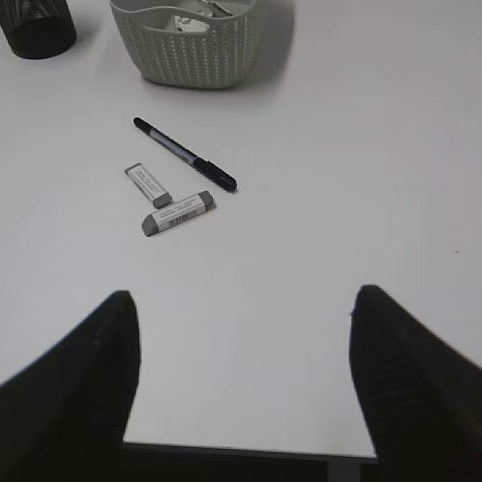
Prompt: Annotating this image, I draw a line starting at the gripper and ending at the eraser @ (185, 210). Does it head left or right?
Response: left

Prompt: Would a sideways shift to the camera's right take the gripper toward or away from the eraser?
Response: away from

